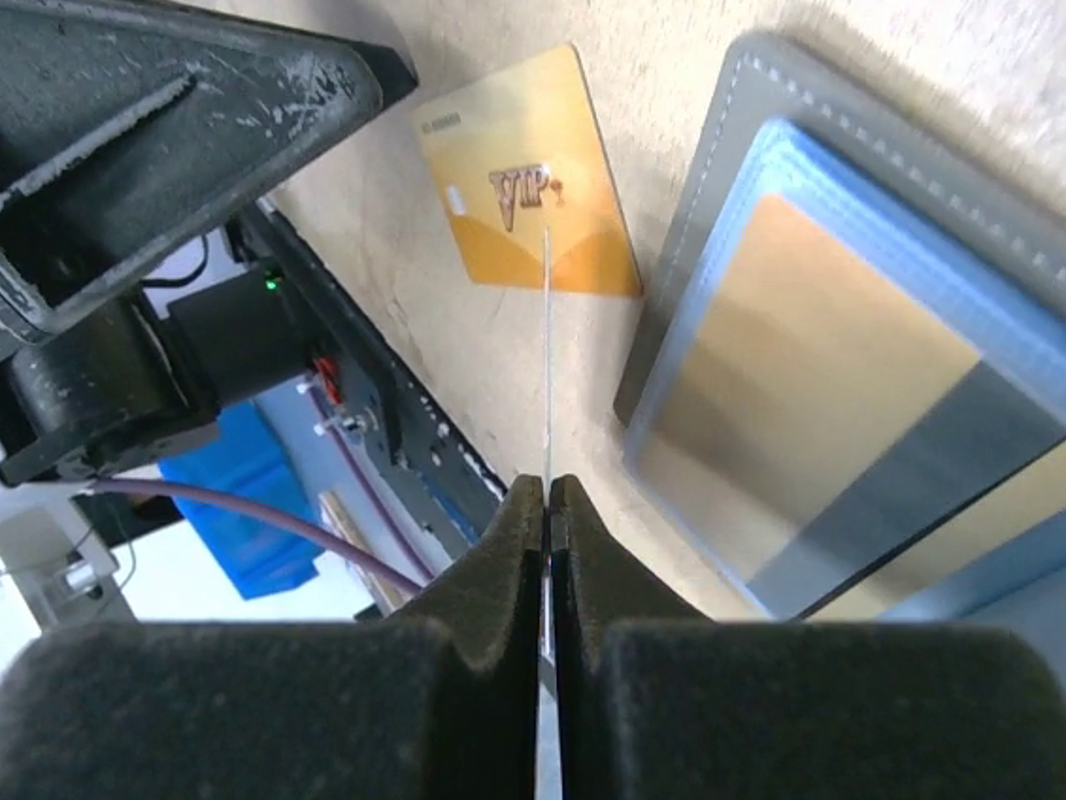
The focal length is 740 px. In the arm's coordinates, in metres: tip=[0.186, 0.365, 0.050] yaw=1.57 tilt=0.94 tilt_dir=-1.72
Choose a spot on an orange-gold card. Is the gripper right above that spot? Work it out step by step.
Orange-gold card: at (514, 151)
Where the gripper would land: (645, 431)
Gap right in the picture ≈ -0.064 m
Gap up in the picture ≈ 0.036 m
Picture right, in the arm's axes = (cos(yaw), sin(yaw)) = (cos(1.57), sin(1.57)) = (0.001, 1.000)
Picture up, in the arm's axes = (-sin(yaw), cos(yaw)) = (-1.000, 0.001)
Move = gap right × picture right + gap up × picture up = -0.064 × (0.001, 1.000) + 0.036 × (-1.000, 0.001) = (-0.036, -0.064) m
New position = tip + move = (0.186, 0.365) + (-0.036, -0.064) = (0.150, 0.301) m
Distance to move = √((-0.036)² + (-0.064)²) = 0.073 m
Lined up (within 0.02 m)? 0.073 ≥ 0.02, so no
